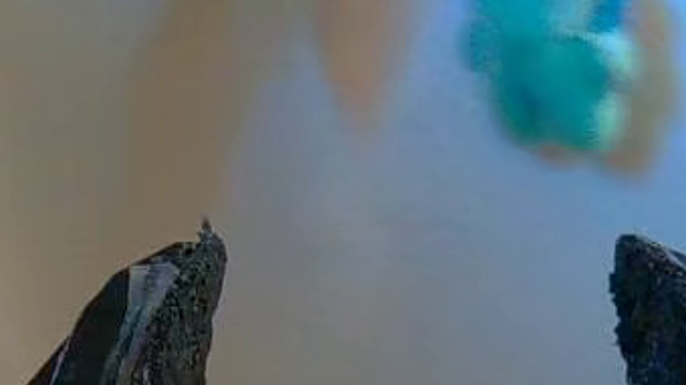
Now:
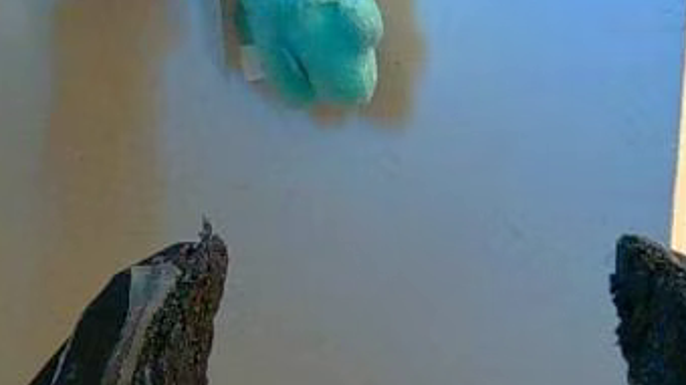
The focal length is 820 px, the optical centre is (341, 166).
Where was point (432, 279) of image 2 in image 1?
hidden
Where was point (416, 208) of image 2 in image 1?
hidden
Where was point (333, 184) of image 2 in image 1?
[552, 234]
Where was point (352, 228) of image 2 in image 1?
[567, 286]
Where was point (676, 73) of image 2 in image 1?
out of view
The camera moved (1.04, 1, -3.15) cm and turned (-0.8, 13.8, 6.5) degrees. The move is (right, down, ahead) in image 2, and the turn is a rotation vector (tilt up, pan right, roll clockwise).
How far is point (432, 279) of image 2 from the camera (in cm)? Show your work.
Match in image 1: hidden, so can't triangulate
Estimated depth ~ 38.0 cm
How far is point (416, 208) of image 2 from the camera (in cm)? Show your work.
Match in image 1: hidden, so can't triangulate
Estimated depth ~ 37.1 cm
